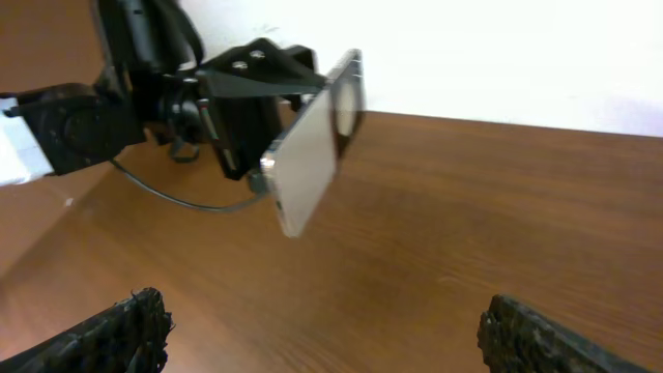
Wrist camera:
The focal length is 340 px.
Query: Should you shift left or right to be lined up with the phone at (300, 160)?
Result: Left.
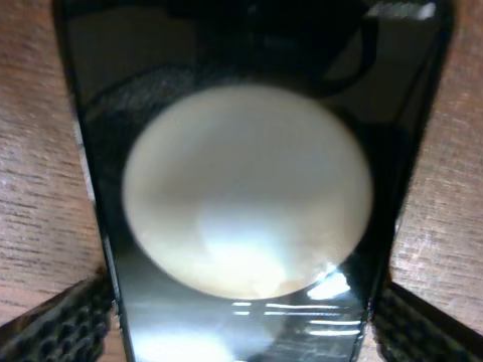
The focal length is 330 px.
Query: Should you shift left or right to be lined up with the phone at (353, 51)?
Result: Right.
